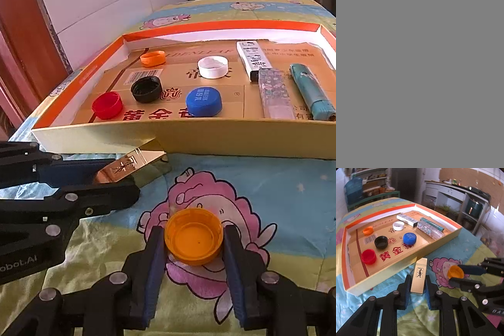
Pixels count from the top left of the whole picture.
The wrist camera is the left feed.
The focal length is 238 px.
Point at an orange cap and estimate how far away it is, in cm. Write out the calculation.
Location: (194, 242)
Edge pixels: (193, 207), (193, 266)
Apparent size = 266 - 207 = 59 px
Real size ≈ 3.1 cm
Depth = focal length · real size / apparent size = 238 · 3.1 / 59 = 12.5 cm
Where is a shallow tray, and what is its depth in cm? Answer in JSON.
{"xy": [236, 140], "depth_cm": 15.2}
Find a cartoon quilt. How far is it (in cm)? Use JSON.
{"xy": [332, 209], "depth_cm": 12.5}
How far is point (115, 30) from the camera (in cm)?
46.8
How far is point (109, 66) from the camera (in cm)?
29.3
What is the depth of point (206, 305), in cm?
10.5
